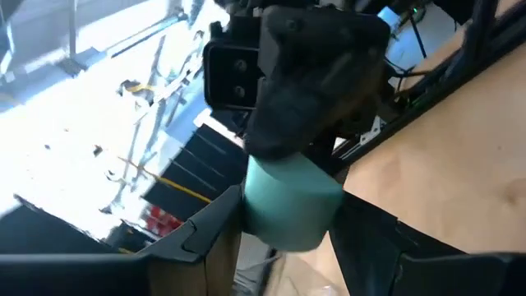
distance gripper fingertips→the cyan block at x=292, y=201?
27 mm.

